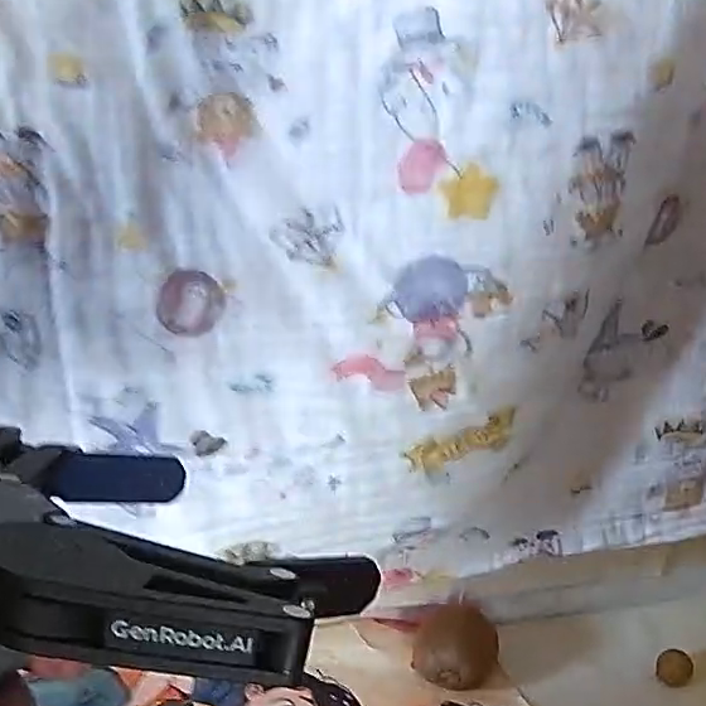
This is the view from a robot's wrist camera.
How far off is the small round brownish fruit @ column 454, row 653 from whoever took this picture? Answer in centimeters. That's 61.3 cm.
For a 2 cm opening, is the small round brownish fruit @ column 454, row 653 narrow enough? No.
